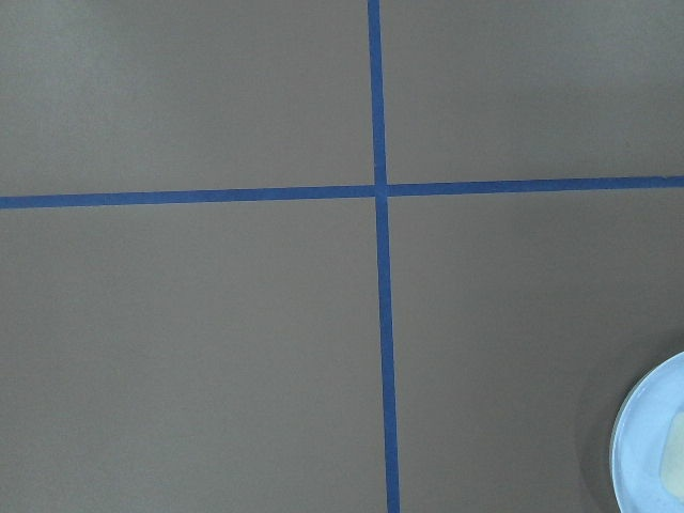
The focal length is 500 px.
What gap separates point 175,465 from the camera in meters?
0.397

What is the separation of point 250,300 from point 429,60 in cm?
25.1

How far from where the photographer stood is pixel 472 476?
0.396 metres

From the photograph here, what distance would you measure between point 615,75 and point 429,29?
0.530 feet

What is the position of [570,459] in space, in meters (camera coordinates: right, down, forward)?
(0.183, 0.161, 0.397)

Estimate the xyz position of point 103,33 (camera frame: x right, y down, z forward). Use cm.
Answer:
(-20.3, -19.1, 42.1)

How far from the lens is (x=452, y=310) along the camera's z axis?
1.329ft

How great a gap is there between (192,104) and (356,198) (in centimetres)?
15.9

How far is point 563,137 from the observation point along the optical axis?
414 mm

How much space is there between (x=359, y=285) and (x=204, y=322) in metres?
0.130

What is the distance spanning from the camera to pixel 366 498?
39.5 cm

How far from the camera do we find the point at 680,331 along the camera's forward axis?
1.325ft

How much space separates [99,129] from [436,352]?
1.099 ft

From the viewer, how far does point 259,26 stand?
1.382ft

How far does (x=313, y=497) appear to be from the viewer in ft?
1.296

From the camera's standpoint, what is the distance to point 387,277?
40.7 cm

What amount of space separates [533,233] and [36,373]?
42.2cm

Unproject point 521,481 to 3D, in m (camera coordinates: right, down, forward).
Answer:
(0.143, 0.178, 0.396)
